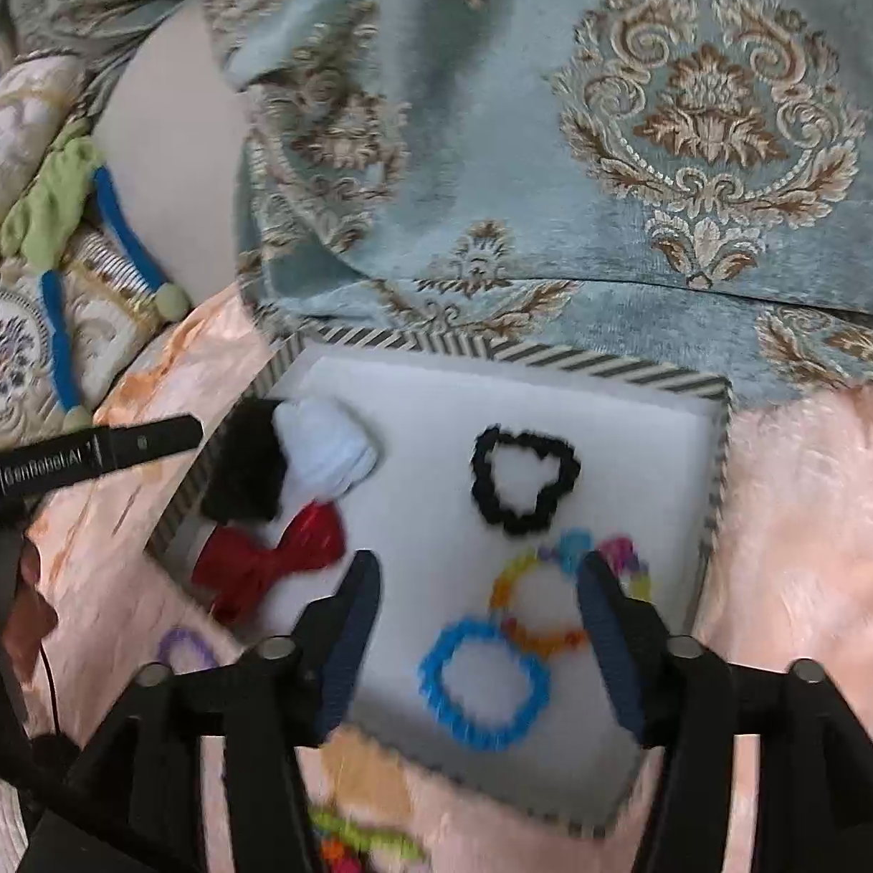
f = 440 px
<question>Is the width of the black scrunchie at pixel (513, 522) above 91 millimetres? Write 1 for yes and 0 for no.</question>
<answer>0</answer>
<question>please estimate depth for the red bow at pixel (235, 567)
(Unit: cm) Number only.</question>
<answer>23.6</answer>
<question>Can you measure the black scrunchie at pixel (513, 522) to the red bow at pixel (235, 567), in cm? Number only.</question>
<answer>17.0</answer>
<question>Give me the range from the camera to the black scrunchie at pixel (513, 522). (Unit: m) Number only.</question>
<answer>0.230</answer>
